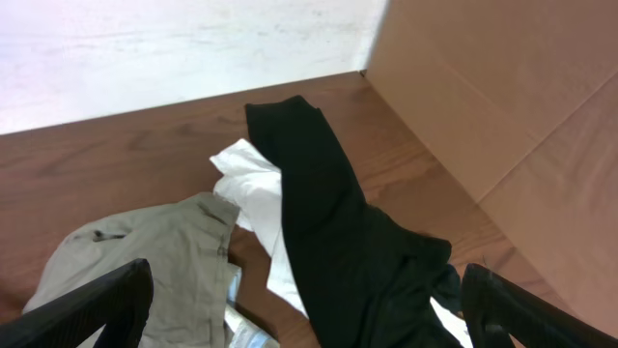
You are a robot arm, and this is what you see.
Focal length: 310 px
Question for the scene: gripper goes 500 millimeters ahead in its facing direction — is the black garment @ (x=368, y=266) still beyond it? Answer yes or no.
No.

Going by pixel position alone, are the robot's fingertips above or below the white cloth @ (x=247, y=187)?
Below.

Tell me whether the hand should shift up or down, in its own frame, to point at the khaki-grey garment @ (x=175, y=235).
Down.

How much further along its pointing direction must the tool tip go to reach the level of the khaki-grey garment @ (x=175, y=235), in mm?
Roughly 279 millimeters.

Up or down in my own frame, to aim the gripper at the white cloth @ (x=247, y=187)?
Down.

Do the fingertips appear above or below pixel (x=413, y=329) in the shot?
Above.

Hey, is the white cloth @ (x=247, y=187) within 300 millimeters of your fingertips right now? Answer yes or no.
No.

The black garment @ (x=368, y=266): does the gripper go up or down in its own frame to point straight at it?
Down.

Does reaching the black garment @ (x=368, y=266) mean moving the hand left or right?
Right.

